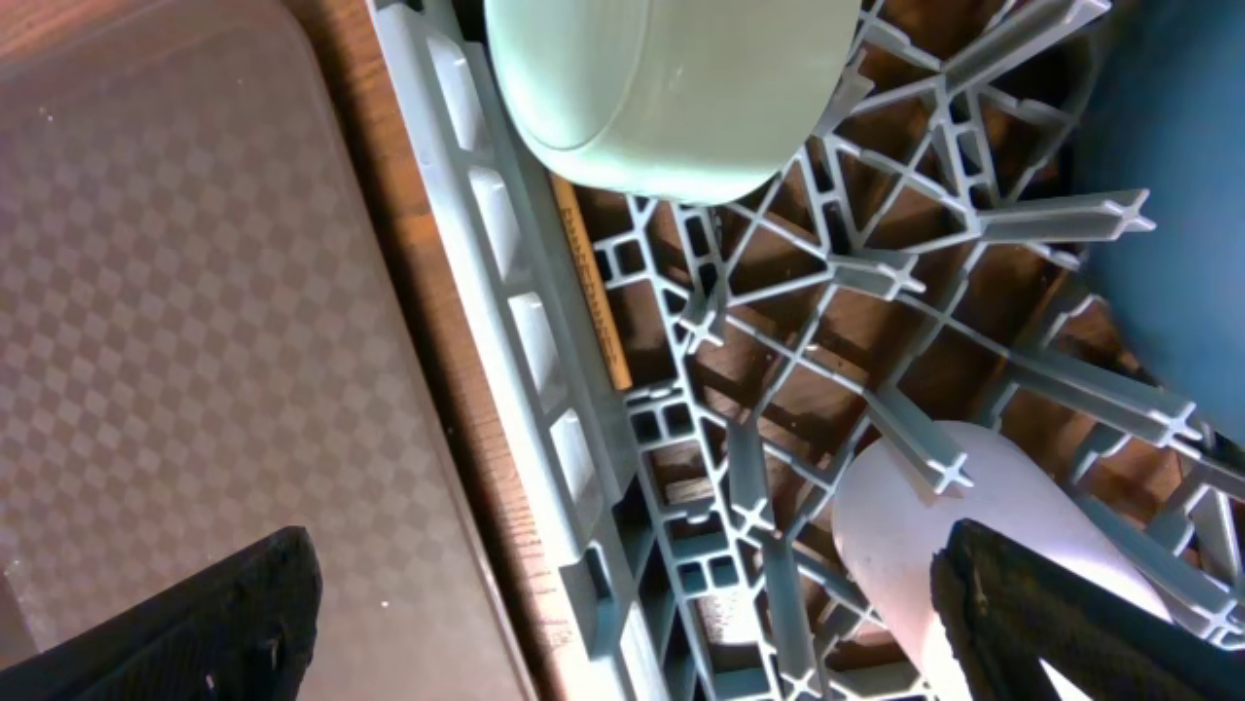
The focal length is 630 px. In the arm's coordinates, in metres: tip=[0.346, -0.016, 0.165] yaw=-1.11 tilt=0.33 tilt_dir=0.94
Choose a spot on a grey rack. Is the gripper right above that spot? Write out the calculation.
Grey rack: pixel (487, 351)
Spot straight below the gripper: (682, 384)
Error right in the image ≈ -0.048 m
Error up in the image ≈ 0.023 m
Image right, in the arm's axes = (cos(yaw), sin(yaw)) = (cos(-1.11), sin(-1.11)) = (0.445, -0.896)
Image up, in the arm's axes = (-sin(yaw), cos(yaw)) = (0.896, 0.445)
Move = error right × image right + error up × image up = -0.048 × (0.445, -0.896) + 0.023 × (0.896, 0.445) = (-0.001, 0.053) m
Goal = tip + move = (0.346, -0.016) + (-0.001, 0.053) = (0.345, 0.037) m
Length of the move = √((-0.001)² + 0.053²) = 0.053 m
Lined up (within 0.02 m)? 0.053 ≥ 0.02, so no
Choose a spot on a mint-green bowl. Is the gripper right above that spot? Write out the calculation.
Mint-green bowl: pixel (662, 88)
Spot straight below the gripper: (682, 384)
Error right in the image ≈ 0.001 m
Error up in the image ≈ 0.087 m
Image right, in the arm's axes = (cos(yaw), sin(yaw)) = (cos(-1.11), sin(-1.11)) = (0.445, -0.896)
Image up, in the arm's axes = (-sin(yaw), cos(yaw)) = (0.896, 0.445)
Move = error right × image right + error up × image up = 0.001 × (0.445, -0.896) + 0.087 × (0.896, 0.445) = (0.078, 0.038) m
Goal = tip + move = (0.346, -0.016) + (0.078, 0.038) = (0.424, 0.022) m
Length of the move = √(0.078² + 0.038²) = 0.087 m
Lined up (within 0.02 m)? 0.087 ≥ 0.02, so no
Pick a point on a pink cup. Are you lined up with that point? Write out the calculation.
Pink cup: pixel (903, 526)
Spot straight below the gripper: (682, 384)
Error right in the image ≈ 0.070 m
Error up in the image ≈ -0.030 m
Image right, in the arm's axes = (cos(yaw), sin(yaw)) = (cos(-1.11), sin(-1.11)) = (0.445, -0.896)
Image up, in the arm's axes = (-sin(yaw), cos(yaw)) = (0.896, 0.445)
Move = error right × image right + error up × image up = 0.070 × (0.445, -0.896) + (-0.030) × (0.896, 0.445) = (0.004, -0.076) m
Goal = tip + move = (0.346, -0.016) + (0.004, -0.076) = (0.350, -0.092) m
Length of the move = √(0.004² + (-0.076)²) = 0.076 m
Lined up (within 0.02 m)? 0.076 ≥ 0.02, so no
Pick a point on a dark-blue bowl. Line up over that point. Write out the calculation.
Dark-blue bowl: pixel (1187, 232)
Spot straight below the gripper: (682, 384)
Error right in the image ≈ 0.129 m
Error up in the image ≈ 0.054 m
Image right, in the arm's axes = (cos(yaw), sin(yaw)) = (cos(-1.11), sin(-1.11)) = (0.445, -0.896)
Image up, in the arm's axes = (-sin(yaw), cos(yaw)) = (0.896, 0.445)
Move = error right × image right + error up × image up = 0.129 × (0.445, -0.896) + 0.054 × (0.896, 0.445) = (0.106, -0.092) m
Goal = tip + move = (0.346, -0.016) + (0.106, -0.092) = (0.452, -0.108) m
Length of the move = √(0.106² + (-0.092)²) = 0.140 m
Lined up before moving (within 0.02 m)? 0.140 ≥ 0.02, so no
